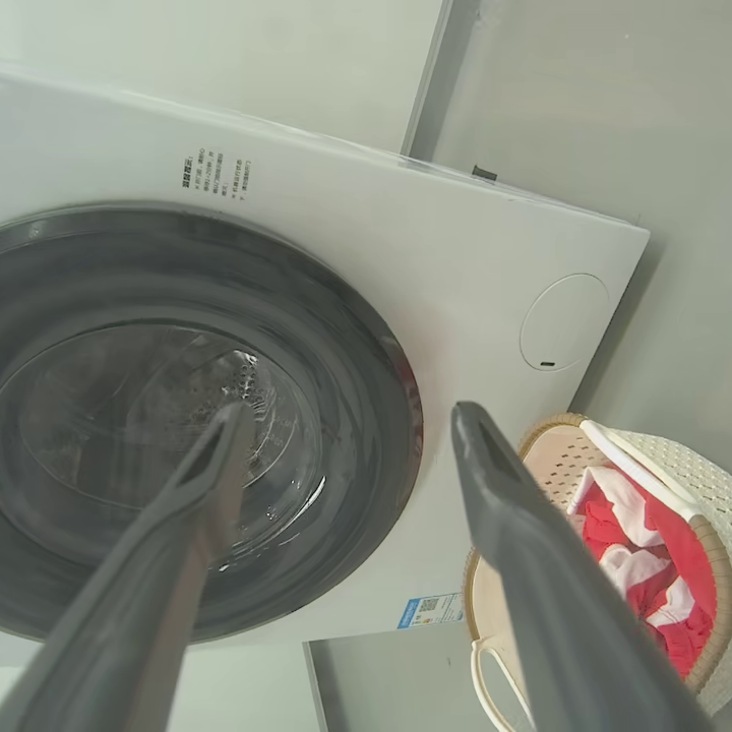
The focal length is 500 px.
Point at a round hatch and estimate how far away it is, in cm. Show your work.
Location: (563, 322)
Opposite edges: (540, 371), (591, 275)
Span in pixels = √((591 − 540)² + (371 − 275)²) = 109 px
Actual span ≈ 10.9 cm
Distance from the camera = focal length × actual span / span in pixels = 500 × 10.9 / 109 = 50.0 cm
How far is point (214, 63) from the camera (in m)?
0.819
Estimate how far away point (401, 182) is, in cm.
40.6
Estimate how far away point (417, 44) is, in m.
0.883
